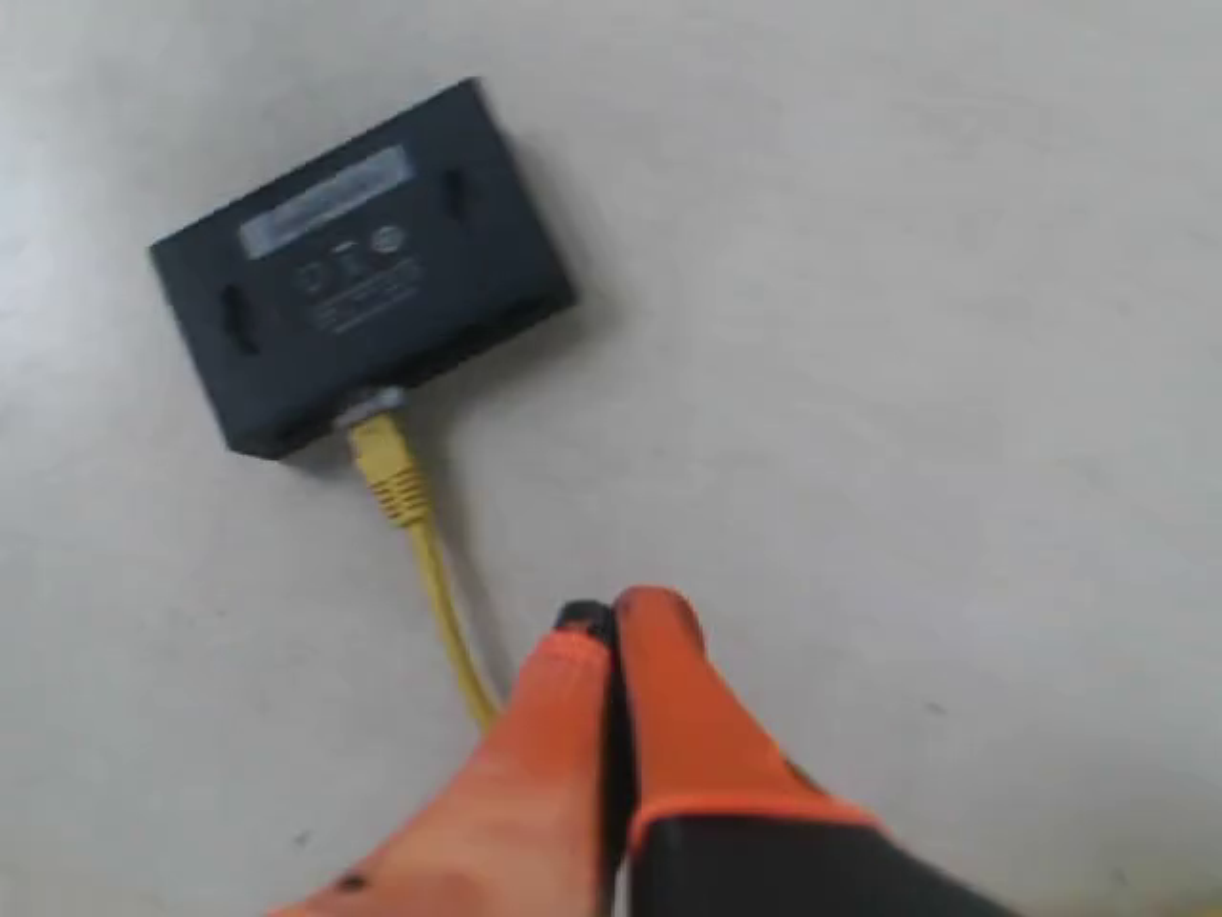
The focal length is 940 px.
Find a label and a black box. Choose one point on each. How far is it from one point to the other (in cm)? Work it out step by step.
Label: at (354, 186), depth ≈ 21.0 cm
Black box: at (396, 256), depth ≈ 20.7 cm
Gap in the image plane ≈ 1.9 cm
Depth gap = 21.0 - 20.7 = 0.3 cm
Straight-line distance = √(gap in the image plane² + depth gap²) = √(1.9² + 0.3²) = 1.9 cm
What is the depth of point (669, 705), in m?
0.088
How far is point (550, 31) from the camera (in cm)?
24.5
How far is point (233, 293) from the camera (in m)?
0.209
